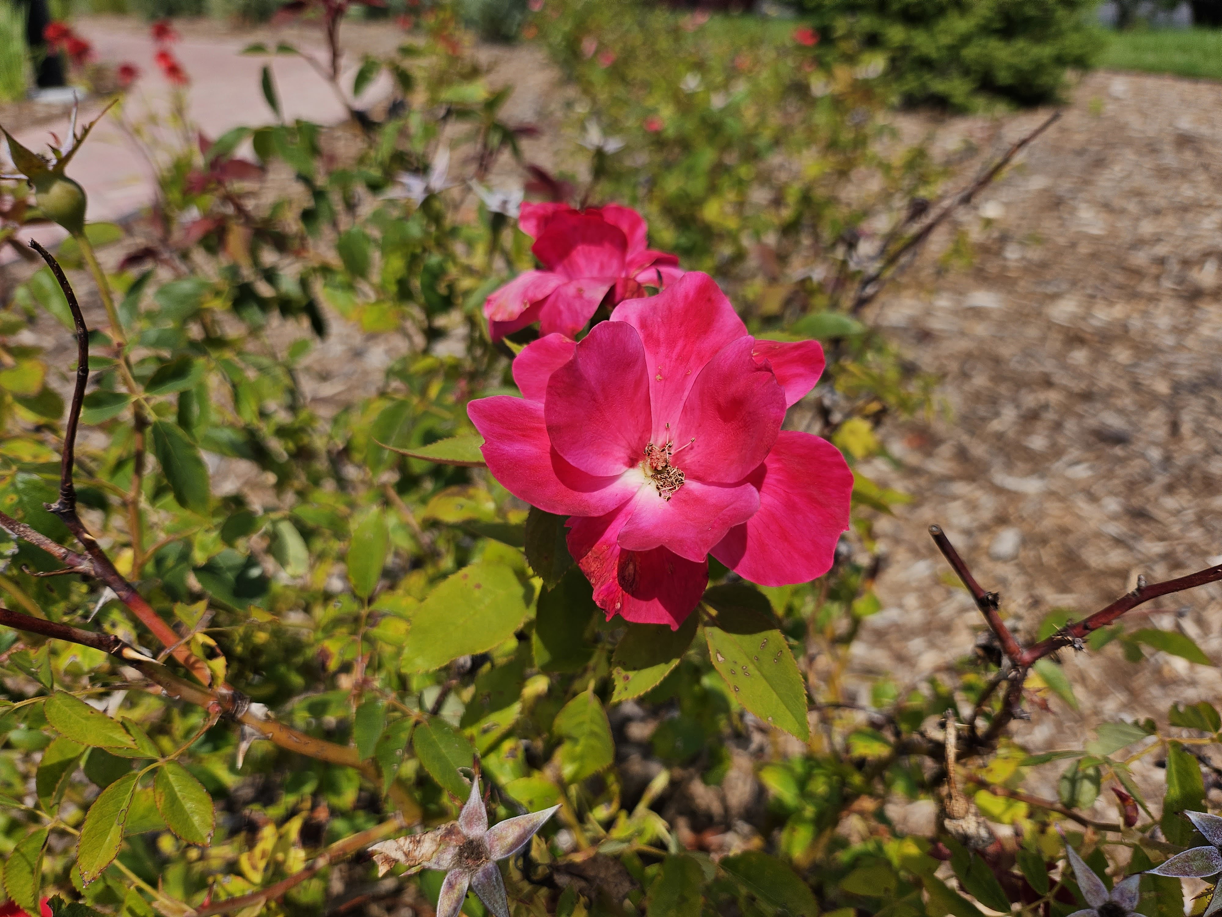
gripper opening for the rose petal seen at (x=540, y=462) = 3.5cm.
the rose petal seen at (x=540, y=462) distance from viewpoint = 16.9cm.
